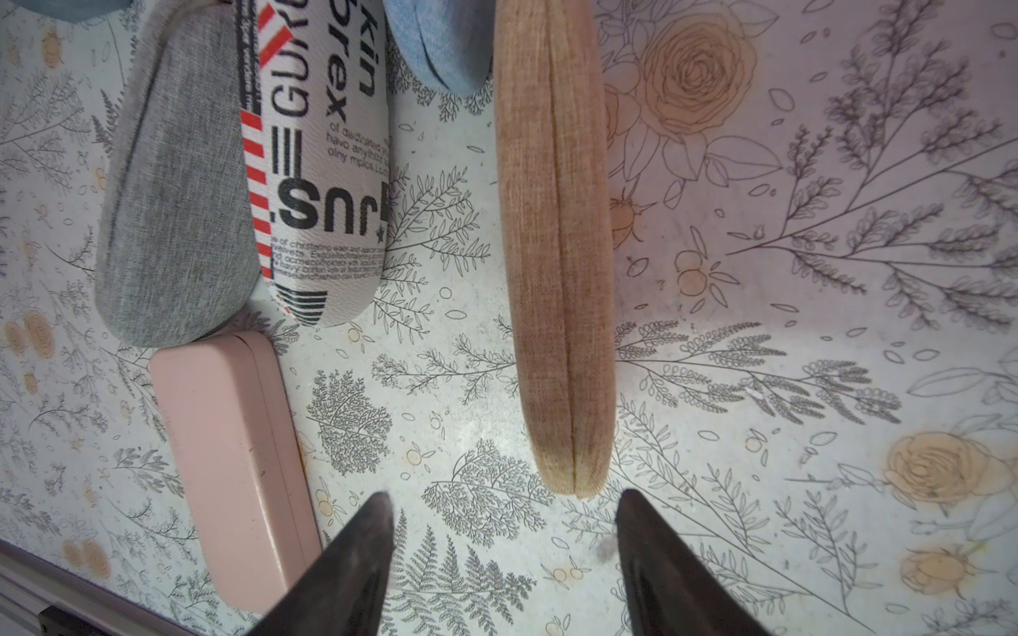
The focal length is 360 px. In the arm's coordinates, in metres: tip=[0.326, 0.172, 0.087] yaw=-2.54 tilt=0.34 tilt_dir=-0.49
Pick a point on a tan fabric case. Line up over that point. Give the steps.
Tan fabric case: at (556, 275)
Going straight down, the gripper lands at: (532, 398)
Offset right in the image ≈ 0.012 m
Offset up in the image ≈ 0.060 m
Image right, in the arm's axes = (cos(yaw), sin(yaw)) = (cos(-2.54), sin(-2.54)) = (-0.824, -0.566)
Image up, in the arm's axes = (-sin(yaw), cos(yaw)) = (0.566, -0.824)
Move = offset right × image right + offset up × image up = 0.012 × (-0.824, -0.566) + 0.060 × (0.566, -0.824) = (0.024, -0.056) m
New position = tip + move = (0.326, 0.172) + (0.024, -0.056) = (0.350, 0.116) m
Length of the move = √(0.024² + (-0.056)²) = 0.061 m
Lined up before moving (within 0.02 m)? 0.061 ≥ 0.02, so no
